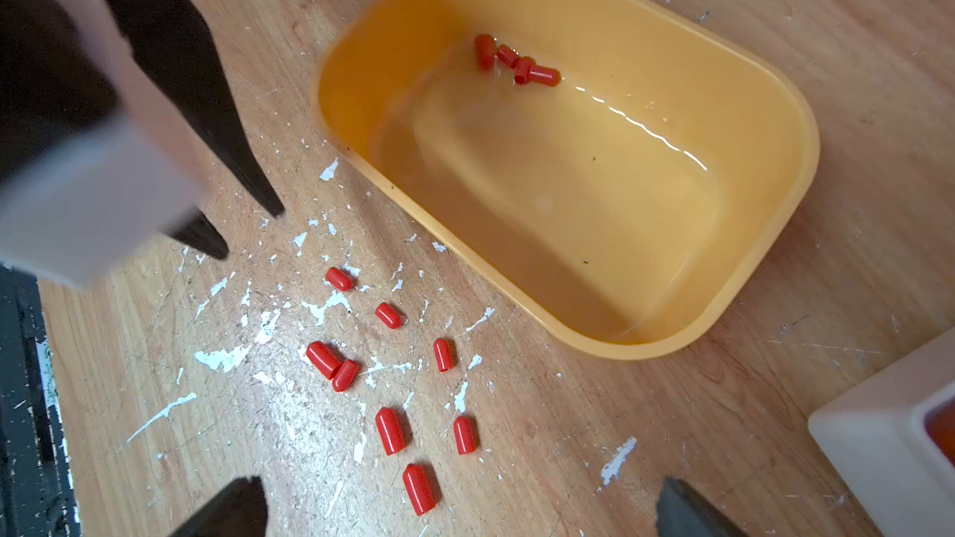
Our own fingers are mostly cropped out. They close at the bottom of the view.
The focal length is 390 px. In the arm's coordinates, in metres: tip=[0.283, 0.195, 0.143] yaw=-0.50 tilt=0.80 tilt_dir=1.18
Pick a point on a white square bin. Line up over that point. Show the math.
White square bin: at (888, 441)
Going straight down, the gripper lands at: (494, 460)
Offset right in the image ≈ 0.154 m
Offset up in the image ≈ 0.012 m
Image right, in the arm's axes = (cos(yaw), sin(yaw)) = (cos(-0.50), sin(-0.50)) = (0.878, -0.479)
Image up, in the arm's axes = (-sin(yaw), cos(yaw)) = (0.479, 0.878)
Move = offset right * image right + offset up * image up = 0.154 * (0.878, -0.479) + 0.012 * (0.479, 0.878) = (0.141, -0.063) m
Target = tip + move = (0.283, 0.195) + (0.141, -0.063) = (0.424, 0.132) m
Length of the move = sqrt(0.141^2 + (-0.063)^2) = 0.154 m
Lined up before the move (within 0.02 m)? 0.154 >= 0.02, so no
